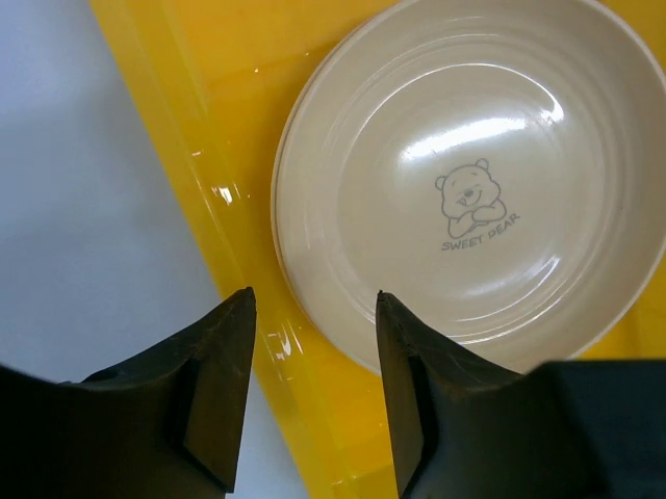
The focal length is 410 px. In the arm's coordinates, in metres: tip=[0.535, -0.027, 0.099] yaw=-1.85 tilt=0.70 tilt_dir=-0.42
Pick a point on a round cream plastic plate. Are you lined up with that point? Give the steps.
Round cream plastic plate: at (470, 168)
Where the gripper would land, going straight down: (309, 266)
Offset right in the image ≈ 0.086 m
Offset up in the image ≈ 0.049 m
Image right, in the arm's axes = (cos(yaw), sin(yaw)) = (cos(-1.85), sin(-1.85)) = (-0.276, -0.961)
Image up, in the arm's axes = (-sin(yaw), cos(yaw)) = (0.961, -0.276)
Move = offset right × image right + offset up × image up = 0.086 × (-0.276, -0.961) + 0.049 × (0.961, -0.276) = (0.023, -0.096) m
Target = tip + move = (0.535, -0.027) + (0.023, -0.096) = (0.558, -0.123) m
Distance to move = √(0.023² + (-0.096)²) = 0.099 m
Lined up (within 0.02 m)? 0.099 ≥ 0.02, so no
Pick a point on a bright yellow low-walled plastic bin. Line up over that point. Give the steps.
Bright yellow low-walled plastic bin: at (215, 70)
Where the gripper would land, going straight down: (309, 266)
Offset right in the image ≈ -0.043 m
Offset up in the image ≈ 0.095 m
Image right, in the arm's axes = (cos(yaw), sin(yaw)) = (cos(-1.85), sin(-1.85)) = (-0.276, -0.961)
Image up, in the arm's axes = (-sin(yaw), cos(yaw)) = (0.961, -0.276)
Move = offset right × image right + offset up × image up = -0.043 × (-0.276, -0.961) + 0.095 × (0.961, -0.276) = (0.103, 0.015) m
Target = tip + move = (0.535, -0.027) + (0.103, 0.015) = (0.638, -0.012) m
Distance to move = √(0.103² + 0.015²) = 0.104 m
Lined up before moving (within 0.02 m)? 0.104 ≥ 0.02, so no
